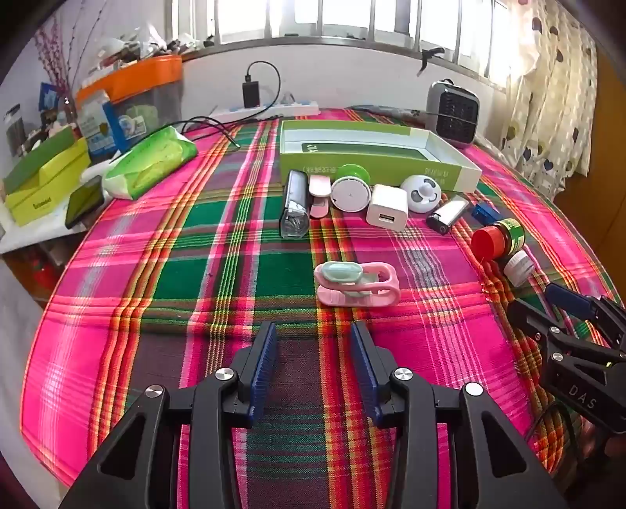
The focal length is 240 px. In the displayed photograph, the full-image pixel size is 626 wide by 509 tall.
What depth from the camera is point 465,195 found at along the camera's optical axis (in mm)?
241

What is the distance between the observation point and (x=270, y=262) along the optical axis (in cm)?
16.3

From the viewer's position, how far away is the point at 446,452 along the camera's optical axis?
0.079 metres

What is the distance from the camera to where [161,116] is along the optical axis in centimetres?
42.5

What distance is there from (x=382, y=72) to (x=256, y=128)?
41.8 cm

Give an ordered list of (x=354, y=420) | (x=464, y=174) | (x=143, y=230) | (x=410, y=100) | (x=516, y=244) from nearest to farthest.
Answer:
1. (x=354, y=420)
2. (x=516, y=244)
3. (x=143, y=230)
4. (x=464, y=174)
5. (x=410, y=100)

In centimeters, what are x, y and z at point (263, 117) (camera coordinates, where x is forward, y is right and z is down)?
(46.0, -11.1, -33.5)

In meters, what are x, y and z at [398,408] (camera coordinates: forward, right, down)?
(0.064, 0.028, 0.046)

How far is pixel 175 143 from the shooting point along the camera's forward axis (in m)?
0.271

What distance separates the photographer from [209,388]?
0.067 m

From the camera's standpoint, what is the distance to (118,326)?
0.121 meters

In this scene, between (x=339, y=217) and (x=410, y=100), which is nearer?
(x=339, y=217)

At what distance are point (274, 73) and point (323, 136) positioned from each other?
1.236 feet

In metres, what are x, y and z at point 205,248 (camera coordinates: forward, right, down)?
(0.173, -0.082, -0.014)

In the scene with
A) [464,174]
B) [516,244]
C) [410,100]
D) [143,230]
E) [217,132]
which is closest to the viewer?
[516,244]

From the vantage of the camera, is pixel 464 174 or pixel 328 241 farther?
pixel 464 174

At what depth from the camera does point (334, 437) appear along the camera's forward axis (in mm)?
90

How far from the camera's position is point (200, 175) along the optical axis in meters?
0.259

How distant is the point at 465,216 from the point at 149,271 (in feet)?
0.975

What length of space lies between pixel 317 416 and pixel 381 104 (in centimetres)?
73.1

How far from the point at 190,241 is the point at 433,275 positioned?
19.0 centimetres

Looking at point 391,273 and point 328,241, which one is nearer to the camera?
point 391,273

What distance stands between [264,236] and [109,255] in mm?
156
